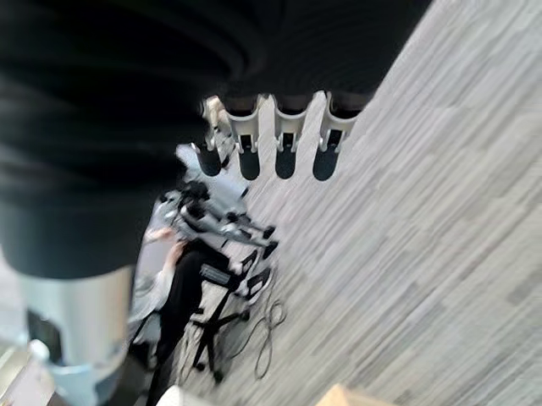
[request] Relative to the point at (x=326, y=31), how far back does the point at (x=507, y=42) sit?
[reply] 30.3in
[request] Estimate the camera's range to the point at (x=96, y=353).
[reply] 3.4in
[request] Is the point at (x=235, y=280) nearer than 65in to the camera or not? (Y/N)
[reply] Y
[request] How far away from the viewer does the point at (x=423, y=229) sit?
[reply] 31.0in
